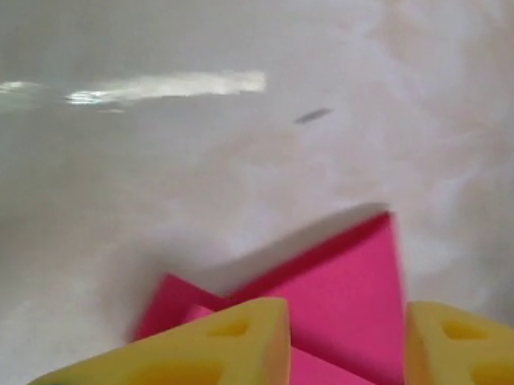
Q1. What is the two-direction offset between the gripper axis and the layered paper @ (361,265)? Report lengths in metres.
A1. Right 0.004 m; down 0.038 m

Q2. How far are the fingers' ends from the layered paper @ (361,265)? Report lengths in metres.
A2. About 0.070 m

